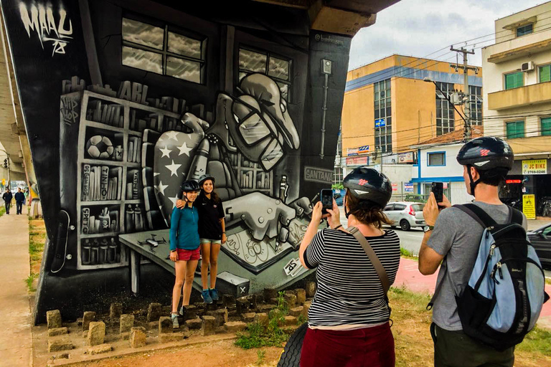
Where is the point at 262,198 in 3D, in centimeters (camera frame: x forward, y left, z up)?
(647, 20, -23)

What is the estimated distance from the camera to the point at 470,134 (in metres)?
30.2

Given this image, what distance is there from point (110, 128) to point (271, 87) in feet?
8.38

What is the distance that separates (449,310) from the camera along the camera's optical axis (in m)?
2.34

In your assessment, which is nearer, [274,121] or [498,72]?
[274,121]

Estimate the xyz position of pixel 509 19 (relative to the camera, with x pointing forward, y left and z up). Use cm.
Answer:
(2952, -1669, 1171)

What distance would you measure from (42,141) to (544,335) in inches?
261

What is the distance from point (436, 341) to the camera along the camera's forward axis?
2424mm

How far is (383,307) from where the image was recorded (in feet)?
7.95

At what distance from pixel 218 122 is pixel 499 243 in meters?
4.52

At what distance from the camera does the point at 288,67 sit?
6.69m

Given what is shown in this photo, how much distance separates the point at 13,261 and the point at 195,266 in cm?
706

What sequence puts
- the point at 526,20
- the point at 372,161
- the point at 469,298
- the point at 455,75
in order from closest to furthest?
the point at 469,298 → the point at 526,20 → the point at 372,161 → the point at 455,75

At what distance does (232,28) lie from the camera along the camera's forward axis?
6.08 metres

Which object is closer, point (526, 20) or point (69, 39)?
point (69, 39)

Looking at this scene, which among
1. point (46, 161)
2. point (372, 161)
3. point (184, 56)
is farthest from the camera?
point (372, 161)

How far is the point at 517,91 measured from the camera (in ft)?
90.7

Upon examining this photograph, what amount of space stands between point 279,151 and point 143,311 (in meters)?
3.07

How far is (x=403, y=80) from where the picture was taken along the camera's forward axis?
53469 mm

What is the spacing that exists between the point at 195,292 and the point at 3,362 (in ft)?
7.71

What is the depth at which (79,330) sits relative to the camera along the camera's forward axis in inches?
191

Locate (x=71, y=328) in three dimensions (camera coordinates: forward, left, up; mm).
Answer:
(4902, 2422, -1724)

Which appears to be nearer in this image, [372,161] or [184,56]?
[184,56]
